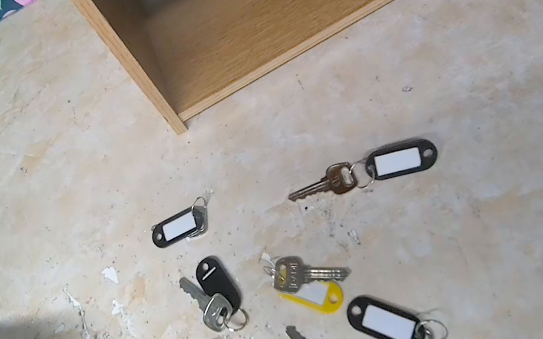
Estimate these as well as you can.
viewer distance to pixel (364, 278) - 12 inches
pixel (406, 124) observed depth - 14 inches
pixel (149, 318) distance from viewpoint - 13 inches
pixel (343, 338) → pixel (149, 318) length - 6 inches
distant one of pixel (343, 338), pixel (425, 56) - pixel (425, 56)
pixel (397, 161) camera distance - 13 inches
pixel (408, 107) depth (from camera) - 14 inches
